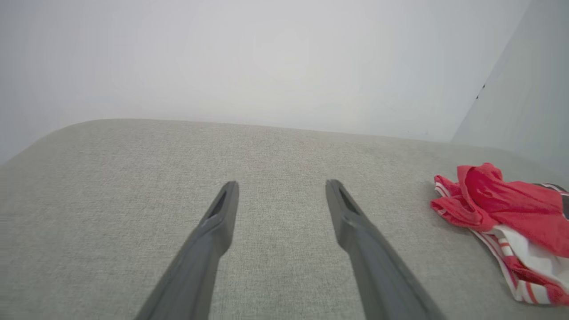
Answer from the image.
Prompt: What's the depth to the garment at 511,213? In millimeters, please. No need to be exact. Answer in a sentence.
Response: The garment at 511,213 sits about 228 mm away.

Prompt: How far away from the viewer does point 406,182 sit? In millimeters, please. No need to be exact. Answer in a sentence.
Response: Point 406,182 sits about 313 mm away.

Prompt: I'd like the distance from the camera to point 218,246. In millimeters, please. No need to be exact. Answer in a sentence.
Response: I'd estimate 73 mm.

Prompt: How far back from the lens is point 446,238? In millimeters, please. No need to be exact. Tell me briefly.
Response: Somewhere near 235 mm.

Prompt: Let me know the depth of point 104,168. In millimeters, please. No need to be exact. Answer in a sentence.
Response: It's roughly 278 mm from the lens.

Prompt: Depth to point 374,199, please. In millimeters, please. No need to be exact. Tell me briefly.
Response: 273 mm, roughly.

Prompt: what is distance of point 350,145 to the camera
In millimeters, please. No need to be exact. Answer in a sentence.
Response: Its depth is about 404 mm.

